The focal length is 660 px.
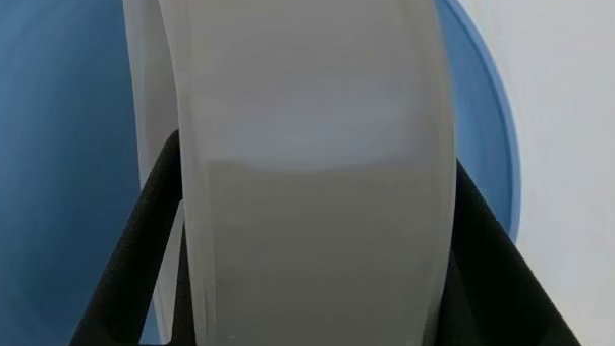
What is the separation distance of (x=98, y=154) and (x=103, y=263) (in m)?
0.039

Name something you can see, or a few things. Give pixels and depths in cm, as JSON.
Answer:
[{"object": "translucent white tub", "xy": [312, 184], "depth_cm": 8.1}]

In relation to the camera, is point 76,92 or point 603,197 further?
point 603,197

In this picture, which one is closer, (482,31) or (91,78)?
(91,78)

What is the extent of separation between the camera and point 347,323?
3.37 inches

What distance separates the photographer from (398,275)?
8.5 cm

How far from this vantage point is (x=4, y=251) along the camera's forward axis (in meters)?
0.220

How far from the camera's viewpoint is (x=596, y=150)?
0.888 ft

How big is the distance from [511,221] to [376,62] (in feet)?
0.551

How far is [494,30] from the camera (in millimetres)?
267

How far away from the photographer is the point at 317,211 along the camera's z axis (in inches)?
3.19

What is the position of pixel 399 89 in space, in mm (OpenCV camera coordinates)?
(11, -11, 84)

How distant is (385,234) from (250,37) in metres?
0.030

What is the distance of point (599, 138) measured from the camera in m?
0.271

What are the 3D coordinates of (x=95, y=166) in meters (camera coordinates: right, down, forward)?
(-0.077, -0.002, 0.232)

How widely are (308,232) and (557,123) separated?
8.37 inches

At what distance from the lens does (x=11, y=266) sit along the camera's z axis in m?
0.220

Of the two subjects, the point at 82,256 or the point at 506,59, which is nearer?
the point at 82,256
